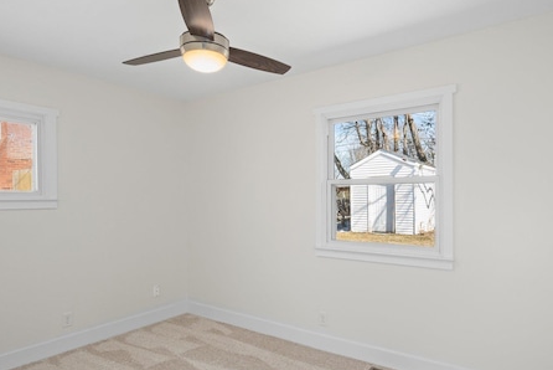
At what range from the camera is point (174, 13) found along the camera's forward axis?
248cm

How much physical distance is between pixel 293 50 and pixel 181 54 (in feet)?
3.82

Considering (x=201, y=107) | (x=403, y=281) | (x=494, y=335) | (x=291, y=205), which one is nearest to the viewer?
(x=494, y=335)

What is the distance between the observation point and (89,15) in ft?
8.41

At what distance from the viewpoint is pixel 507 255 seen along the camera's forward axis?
95.7 inches

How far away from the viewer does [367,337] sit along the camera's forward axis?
3.10 m

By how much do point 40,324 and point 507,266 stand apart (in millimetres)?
3856

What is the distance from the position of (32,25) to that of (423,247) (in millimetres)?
3261

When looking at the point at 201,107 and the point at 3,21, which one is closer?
the point at 3,21

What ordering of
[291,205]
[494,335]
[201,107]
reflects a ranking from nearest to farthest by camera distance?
[494,335], [291,205], [201,107]

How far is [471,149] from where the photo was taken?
103 inches

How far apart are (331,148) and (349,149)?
6.7 inches

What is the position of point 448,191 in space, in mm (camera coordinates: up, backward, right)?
(-52, -2699, 1291)

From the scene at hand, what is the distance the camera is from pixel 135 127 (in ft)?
13.8

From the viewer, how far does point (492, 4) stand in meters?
2.23

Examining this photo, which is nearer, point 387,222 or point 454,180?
point 454,180

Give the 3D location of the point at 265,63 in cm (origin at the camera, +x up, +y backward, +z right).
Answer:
(76, -239, -6)

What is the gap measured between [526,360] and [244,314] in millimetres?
2601

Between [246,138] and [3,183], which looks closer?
[3,183]

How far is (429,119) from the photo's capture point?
9.62 ft

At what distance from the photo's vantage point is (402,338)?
114 inches

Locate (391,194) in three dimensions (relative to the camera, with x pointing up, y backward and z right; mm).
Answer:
(-82, -3148, 998)

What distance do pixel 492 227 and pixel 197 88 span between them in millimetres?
3172
